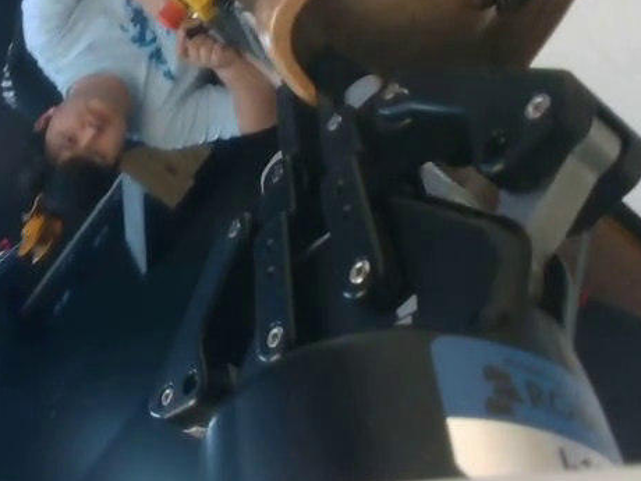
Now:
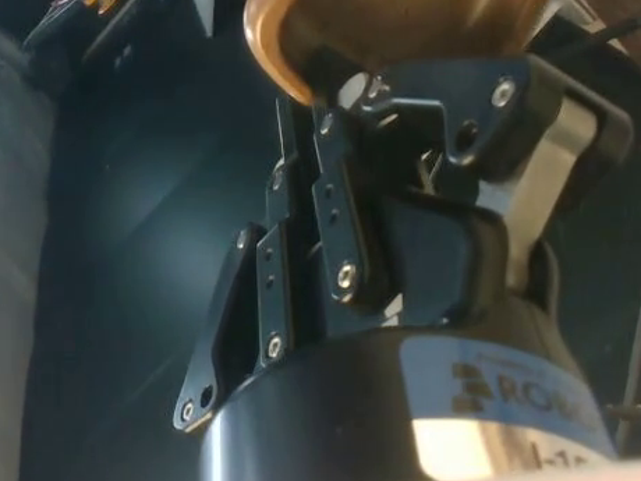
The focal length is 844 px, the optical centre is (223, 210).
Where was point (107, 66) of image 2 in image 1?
[47, 313]
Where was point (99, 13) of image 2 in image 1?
[33, 262]
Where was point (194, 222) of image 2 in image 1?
[143, 459]
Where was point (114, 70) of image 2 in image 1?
[54, 316]
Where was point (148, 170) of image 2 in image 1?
[93, 412]
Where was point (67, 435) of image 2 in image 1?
out of view
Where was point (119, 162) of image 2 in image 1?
[62, 408]
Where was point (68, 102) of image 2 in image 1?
[9, 354]
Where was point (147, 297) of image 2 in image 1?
out of view
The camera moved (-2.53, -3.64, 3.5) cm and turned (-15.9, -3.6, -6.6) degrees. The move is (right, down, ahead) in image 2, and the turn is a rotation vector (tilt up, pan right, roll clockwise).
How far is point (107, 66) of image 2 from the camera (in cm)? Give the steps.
Match in image 1: (47, 313)
Lens distortion: small
Corrected for the turn = (47, 313) rotated by (15.9, 3.6, 6.6) degrees = (104, 60)
Parallax in y = 60 - 66 = -6 px, too small to triangulate
Depth: about 401.4 cm
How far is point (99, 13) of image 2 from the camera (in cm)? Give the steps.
Match in image 1: (33, 262)
Lens distortion: small
Corrected for the turn = (33, 262) rotated by (15.9, 3.6, 6.6) degrees = (93, 6)
Parallax in y = 6 - 13 = -7 px, too small to triangulate
Depth: about 291.8 cm
